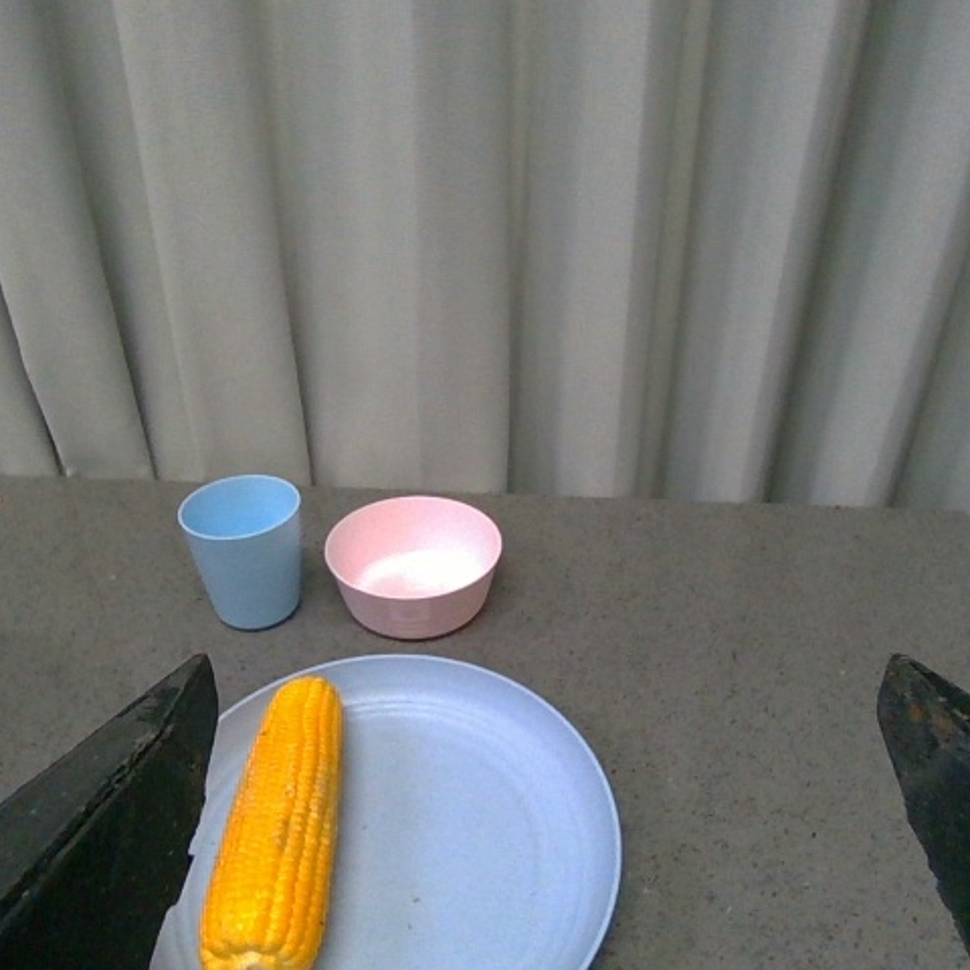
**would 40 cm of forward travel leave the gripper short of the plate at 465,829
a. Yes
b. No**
b

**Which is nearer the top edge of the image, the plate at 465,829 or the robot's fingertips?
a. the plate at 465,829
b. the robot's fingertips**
b

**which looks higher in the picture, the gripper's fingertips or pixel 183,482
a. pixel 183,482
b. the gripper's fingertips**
a

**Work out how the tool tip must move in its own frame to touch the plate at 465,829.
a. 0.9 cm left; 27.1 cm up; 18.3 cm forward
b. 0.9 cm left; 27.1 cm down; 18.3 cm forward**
b

